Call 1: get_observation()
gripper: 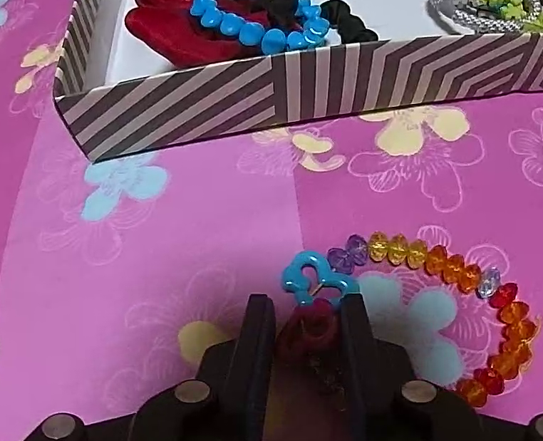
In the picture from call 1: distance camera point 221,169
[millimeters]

around 161 millimeters

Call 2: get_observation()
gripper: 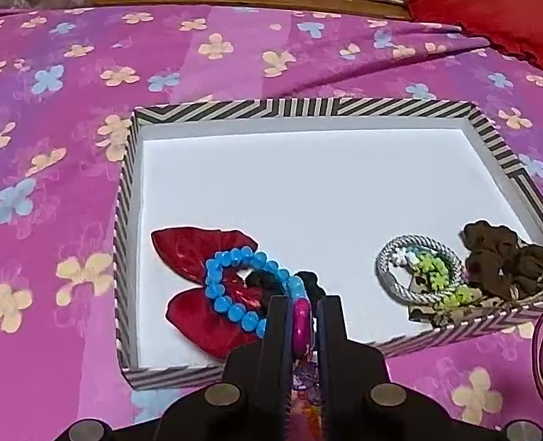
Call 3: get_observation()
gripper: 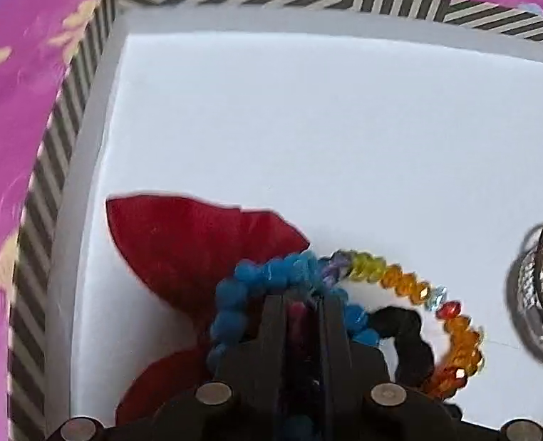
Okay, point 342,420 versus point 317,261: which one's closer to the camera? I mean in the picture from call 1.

point 342,420

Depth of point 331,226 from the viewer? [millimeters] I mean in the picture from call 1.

around 146 millimeters

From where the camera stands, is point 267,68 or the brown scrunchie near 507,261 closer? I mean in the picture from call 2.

the brown scrunchie near 507,261

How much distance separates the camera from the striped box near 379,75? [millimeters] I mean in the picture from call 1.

around 149 millimeters

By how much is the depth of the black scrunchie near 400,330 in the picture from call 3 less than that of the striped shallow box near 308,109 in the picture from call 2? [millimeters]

240 millimeters

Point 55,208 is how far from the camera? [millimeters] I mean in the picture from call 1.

around 158 millimeters

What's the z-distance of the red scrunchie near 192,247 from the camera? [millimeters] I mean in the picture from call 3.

around 145 millimeters

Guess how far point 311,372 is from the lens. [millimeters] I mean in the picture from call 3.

around 111 millimeters

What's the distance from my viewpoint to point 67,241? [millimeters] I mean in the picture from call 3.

around 144 millimeters

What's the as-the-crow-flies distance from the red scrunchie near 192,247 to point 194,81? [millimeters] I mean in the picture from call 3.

around 93 millimeters

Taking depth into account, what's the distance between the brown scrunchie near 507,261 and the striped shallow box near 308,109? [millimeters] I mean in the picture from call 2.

around 212 millimeters

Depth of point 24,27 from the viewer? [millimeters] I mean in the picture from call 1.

around 230 millimeters

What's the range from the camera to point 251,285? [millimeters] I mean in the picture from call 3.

around 127 millimeters

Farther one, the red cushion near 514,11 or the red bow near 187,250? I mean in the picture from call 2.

the red cushion

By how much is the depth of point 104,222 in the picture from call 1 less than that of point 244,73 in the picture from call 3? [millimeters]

51 millimeters

